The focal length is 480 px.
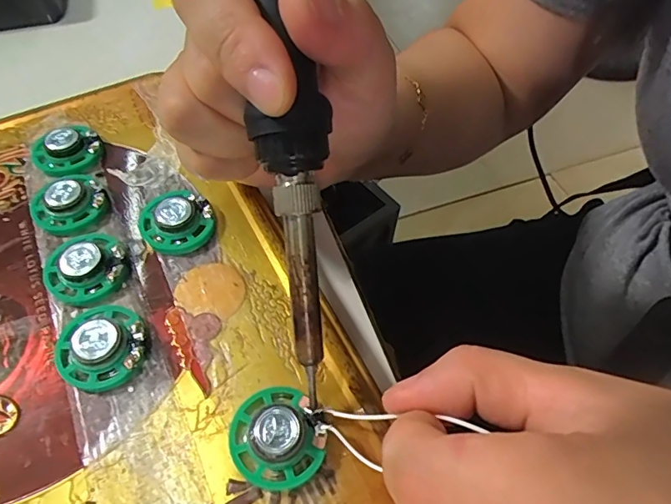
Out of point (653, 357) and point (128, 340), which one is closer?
point (128, 340)

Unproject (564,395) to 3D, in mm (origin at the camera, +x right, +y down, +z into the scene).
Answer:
(54, 34, 117)

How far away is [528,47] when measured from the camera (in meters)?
0.291

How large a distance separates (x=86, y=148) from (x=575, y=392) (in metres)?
0.197

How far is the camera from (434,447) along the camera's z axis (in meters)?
0.096

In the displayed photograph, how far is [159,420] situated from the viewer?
5.59 inches

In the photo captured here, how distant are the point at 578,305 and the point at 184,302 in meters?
0.263

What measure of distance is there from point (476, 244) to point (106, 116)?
324 mm

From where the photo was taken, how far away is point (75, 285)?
0.162 metres

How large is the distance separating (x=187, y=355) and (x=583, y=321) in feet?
0.843

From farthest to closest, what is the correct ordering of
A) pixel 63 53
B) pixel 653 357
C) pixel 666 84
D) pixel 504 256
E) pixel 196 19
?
1. pixel 504 256
2. pixel 63 53
3. pixel 653 357
4. pixel 666 84
5. pixel 196 19

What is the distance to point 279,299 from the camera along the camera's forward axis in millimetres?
168

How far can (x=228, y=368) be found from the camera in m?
0.152

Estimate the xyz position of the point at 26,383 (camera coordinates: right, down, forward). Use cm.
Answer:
(-9.7, 4.1, 14.6)

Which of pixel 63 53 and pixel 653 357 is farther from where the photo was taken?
pixel 63 53

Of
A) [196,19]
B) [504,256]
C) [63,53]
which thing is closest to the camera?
[196,19]

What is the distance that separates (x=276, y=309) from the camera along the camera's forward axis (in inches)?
6.54

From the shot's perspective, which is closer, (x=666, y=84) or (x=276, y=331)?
(x=276, y=331)

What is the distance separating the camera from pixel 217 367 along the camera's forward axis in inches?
5.98

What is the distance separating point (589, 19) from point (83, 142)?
26.7 centimetres

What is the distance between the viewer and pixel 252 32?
0.361 ft

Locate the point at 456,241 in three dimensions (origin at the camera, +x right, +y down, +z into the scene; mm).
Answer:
(108, -9, 443)

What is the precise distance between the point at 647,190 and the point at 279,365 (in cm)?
31.2
